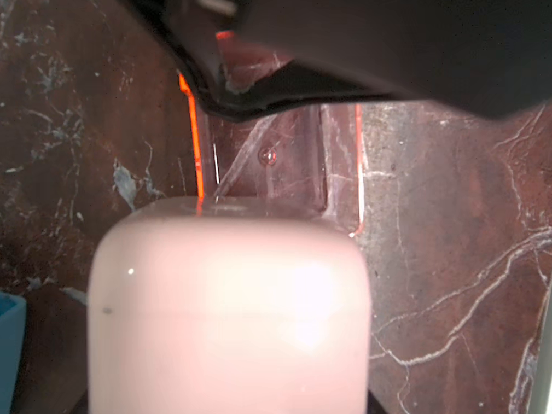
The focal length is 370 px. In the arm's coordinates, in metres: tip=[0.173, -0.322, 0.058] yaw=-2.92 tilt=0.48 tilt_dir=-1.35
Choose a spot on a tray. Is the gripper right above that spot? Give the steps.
Tray: pixel (280, 156)
Spot straight below the gripper: (224, 382)
Gap right in the image: about 0.022 m
Gap up in the image: about 0.057 m
Image right, in the arm's axes = (cos(yaw), sin(yaw)) = (cos(-2.92), sin(-2.92)) = (-0.976, -0.220)
Image up, in the arm's axes = (-sin(yaw), cos(yaw)) = (0.220, -0.976)
Move = gap right * image right + gap up * image up = 0.022 * (-0.976, -0.220) + 0.057 * (0.220, -0.976) = (-0.009, -0.060) m
Target = tip + move = (0.173, -0.322) + (-0.009, -0.060) = (0.164, -0.382) m
Distance to move = sqrt((-0.009)^2 + (-0.060)^2) = 0.061 m
Lined up (within 0.02 m)? 0.061 >= 0.02, so no
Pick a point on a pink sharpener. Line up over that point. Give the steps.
Pink sharpener: pixel (228, 331)
Spot straight below the gripper: (224, 382)
Gap right in the image: about 0.001 m
Gap up in the image: about 0.025 m
Image right, in the arm's axes = (cos(yaw), sin(yaw)) = (cos(-2.92), sin(-2.92)) = (-0.976, -0.220)
Image up, in the arm's axes = (-sin(yaw), cos(yaw)) = (0.220, -0.976)
Move = gap right * image right + gap up * image up = 0.001 * (-0.976, -0.220) + 0.025 * (0.220, -0.976) = (0.005, -0.025) m
Target = tip + move = (0.173, -0.322) + (0.005, -0.025) = (0.178, -0.347) m
Distance to move = sqrt(0.005^2 + (-0.025)^2) = 0.025 m
Lined up before the move (within 0.02 m)? 0.025 >= 0.02, so no
